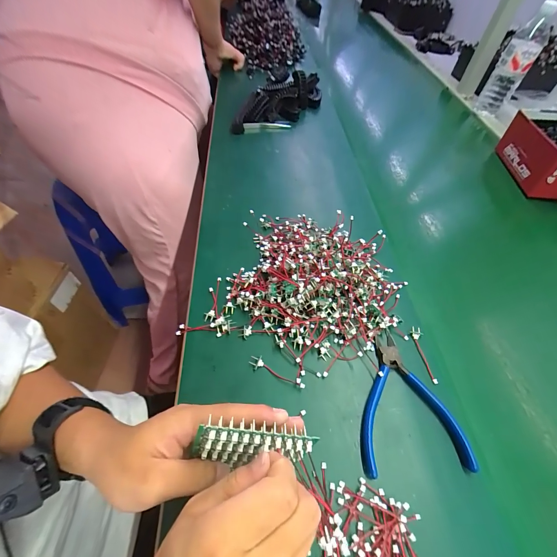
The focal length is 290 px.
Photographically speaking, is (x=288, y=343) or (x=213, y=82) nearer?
(x=288, y=343)

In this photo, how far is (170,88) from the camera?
0.651m

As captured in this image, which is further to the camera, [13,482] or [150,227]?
[150,227]

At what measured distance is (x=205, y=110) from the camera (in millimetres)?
727

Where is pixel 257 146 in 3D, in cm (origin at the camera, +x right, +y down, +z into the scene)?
(-4.4, -27.7, 60.5)

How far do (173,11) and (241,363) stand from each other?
0.681 meters

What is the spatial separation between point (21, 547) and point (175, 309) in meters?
0.494

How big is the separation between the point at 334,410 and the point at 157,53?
2.396 feet

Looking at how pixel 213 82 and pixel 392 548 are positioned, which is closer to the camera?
pixel 392 548

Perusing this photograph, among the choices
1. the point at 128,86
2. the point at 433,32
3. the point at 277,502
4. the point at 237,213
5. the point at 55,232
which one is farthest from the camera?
the point at 433,32

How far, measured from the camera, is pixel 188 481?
0.651 feet

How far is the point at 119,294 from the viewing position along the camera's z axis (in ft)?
3.298

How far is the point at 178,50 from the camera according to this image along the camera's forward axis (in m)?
0.602

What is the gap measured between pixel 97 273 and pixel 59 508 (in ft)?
2.613

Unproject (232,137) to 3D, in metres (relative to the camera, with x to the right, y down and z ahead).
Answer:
(-0.102, -0.313, 0.640)

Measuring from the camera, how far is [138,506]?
0.191 metres

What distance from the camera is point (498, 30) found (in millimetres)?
812

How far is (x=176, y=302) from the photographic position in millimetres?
730

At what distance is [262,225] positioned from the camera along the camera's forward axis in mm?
450

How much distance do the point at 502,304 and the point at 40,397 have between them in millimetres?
965

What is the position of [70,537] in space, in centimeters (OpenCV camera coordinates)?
(-22.8, 28.5, 31.8)

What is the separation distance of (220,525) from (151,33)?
776 millimetres

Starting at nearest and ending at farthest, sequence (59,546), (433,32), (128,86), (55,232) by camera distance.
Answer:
1. (59,546)
2. (128,86)
3. (55,232)
4. (433,32)
